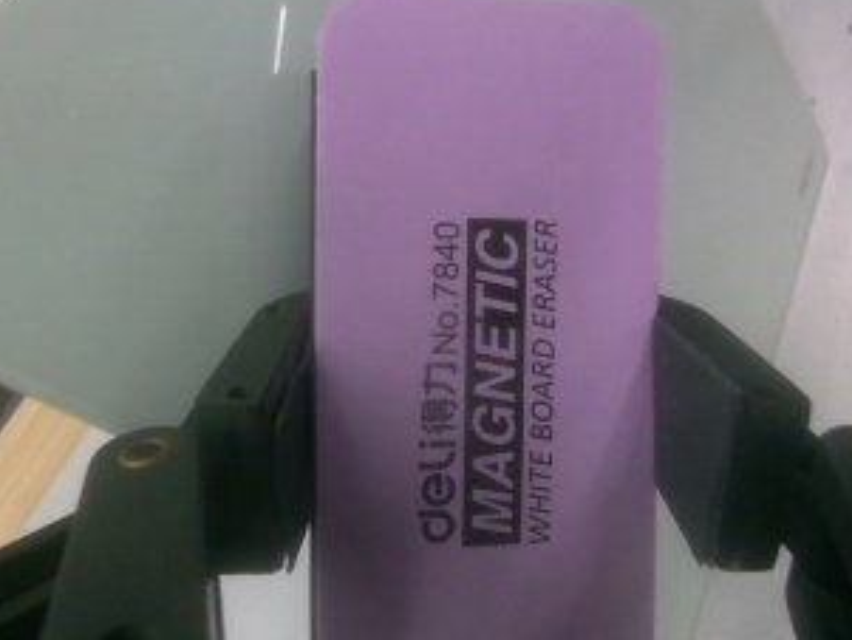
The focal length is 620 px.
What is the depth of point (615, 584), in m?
0.084
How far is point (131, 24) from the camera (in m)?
0.091
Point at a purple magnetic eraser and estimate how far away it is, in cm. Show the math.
Pixel: (488, 94)
Edge pixels: (315, 314), (652, 314)
Apparent size = 652 − 315 = 337 px
Real size ≈ 4.7 cm
Distance from the camera = focal length × real size / apparent size = 620 × 4.7 / 337 = 8.6 cm
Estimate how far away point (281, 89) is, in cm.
10.6
